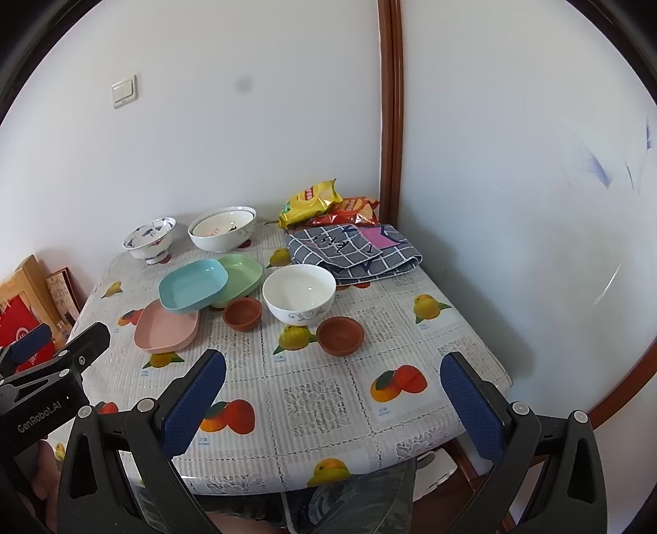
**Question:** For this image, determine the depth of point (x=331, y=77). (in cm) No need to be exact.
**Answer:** 58 cm

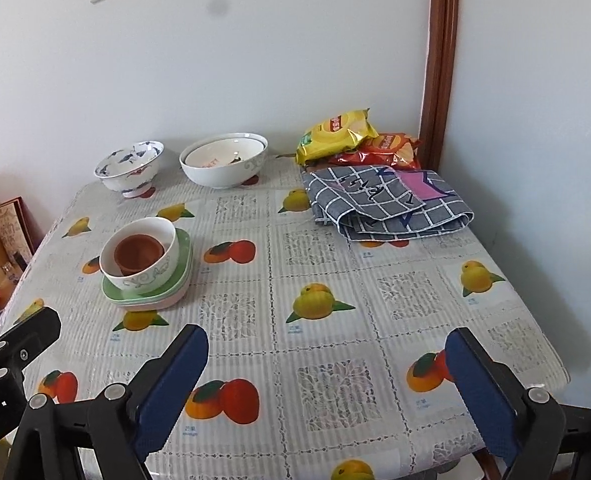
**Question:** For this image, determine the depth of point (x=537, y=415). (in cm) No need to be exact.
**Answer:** 5 cm

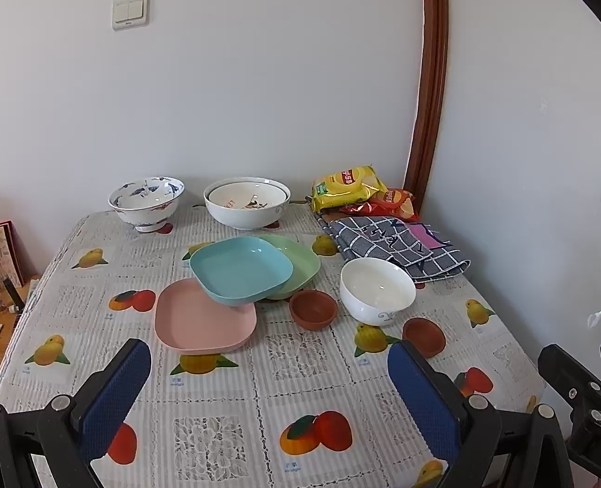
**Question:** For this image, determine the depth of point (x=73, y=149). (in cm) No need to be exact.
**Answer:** 54 cm

